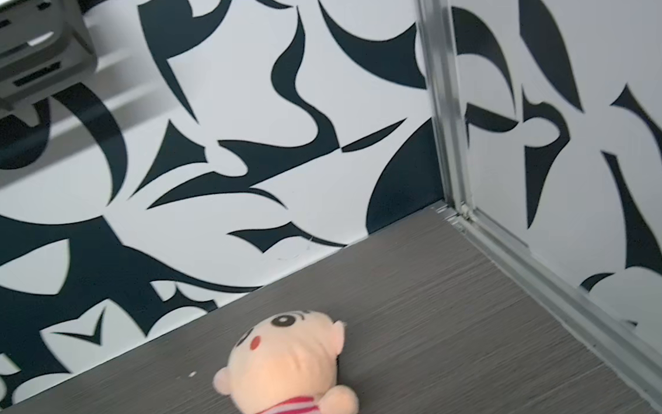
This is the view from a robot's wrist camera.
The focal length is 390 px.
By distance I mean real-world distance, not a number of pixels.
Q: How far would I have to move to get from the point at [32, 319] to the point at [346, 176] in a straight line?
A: 19.0 inches.
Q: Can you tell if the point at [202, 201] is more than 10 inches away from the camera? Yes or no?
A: Yes.
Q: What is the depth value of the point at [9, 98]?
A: 15.7 inches.
